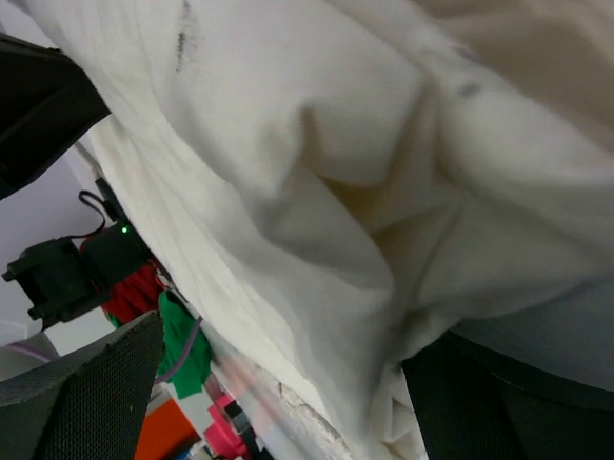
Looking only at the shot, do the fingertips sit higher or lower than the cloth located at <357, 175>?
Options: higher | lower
lower
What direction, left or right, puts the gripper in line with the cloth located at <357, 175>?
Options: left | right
right
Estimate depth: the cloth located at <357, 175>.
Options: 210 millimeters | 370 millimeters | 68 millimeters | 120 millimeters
68 millimeters
